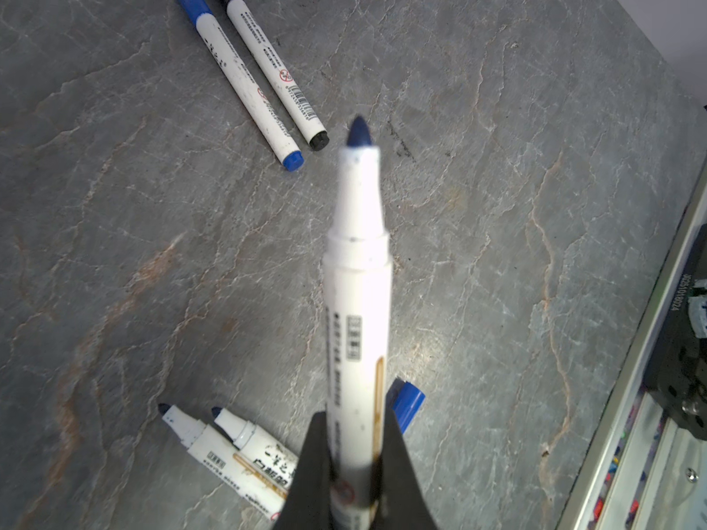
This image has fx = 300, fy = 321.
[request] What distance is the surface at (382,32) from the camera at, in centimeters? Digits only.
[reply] 23.5
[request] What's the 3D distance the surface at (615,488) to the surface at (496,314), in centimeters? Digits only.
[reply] 15.6
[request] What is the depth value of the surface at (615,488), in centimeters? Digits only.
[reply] 23.2
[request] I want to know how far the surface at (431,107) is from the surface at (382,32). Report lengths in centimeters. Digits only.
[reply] 6.8
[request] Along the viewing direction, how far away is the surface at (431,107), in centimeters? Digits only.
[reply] 23.7
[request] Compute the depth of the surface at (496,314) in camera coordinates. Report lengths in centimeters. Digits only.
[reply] 22.2
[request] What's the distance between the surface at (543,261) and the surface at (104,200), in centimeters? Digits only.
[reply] 30.2
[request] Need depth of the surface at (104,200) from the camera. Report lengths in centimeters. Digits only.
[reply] 15.9
